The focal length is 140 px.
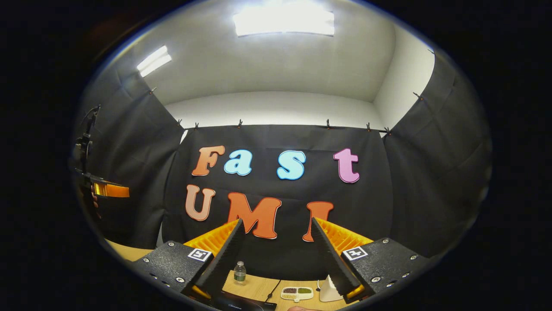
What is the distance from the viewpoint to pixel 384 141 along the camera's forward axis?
93.0 cm

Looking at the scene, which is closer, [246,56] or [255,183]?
[255,183]

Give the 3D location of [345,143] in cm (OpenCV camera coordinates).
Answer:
(51.7, -13.0, 95.7)

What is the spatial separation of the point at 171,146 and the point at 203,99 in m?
2.334

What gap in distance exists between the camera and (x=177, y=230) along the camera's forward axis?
0.741 meters

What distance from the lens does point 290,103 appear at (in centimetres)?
230.6

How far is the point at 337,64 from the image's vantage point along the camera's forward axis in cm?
163.0

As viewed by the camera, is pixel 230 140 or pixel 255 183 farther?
pixel 230 140

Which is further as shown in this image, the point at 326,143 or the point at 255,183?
the point at 326,143

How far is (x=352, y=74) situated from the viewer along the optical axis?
5.631 feet

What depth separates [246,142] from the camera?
3.541 feet

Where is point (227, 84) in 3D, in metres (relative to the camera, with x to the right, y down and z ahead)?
(-1.037, -1.734, 2.363)

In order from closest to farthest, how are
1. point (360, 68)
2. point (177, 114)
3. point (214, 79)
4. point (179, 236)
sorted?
point (179, 236)
point (360, 68)
point (214, 79)
point (177, 114)

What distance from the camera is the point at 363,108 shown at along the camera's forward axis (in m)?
2.124

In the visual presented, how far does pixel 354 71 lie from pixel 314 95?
1003 mm

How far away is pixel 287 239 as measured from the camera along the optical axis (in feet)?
2.228

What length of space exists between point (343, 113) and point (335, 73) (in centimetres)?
86.7

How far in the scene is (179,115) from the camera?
8.162ft

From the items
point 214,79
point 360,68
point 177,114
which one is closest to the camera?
point 360,68

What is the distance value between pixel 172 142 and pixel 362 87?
3119 millimetres

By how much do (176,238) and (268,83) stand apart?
9.812 ft

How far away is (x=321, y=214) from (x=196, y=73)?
127.15 inches

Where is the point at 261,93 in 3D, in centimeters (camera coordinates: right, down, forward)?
(-31.3, -151.6, 253.8)
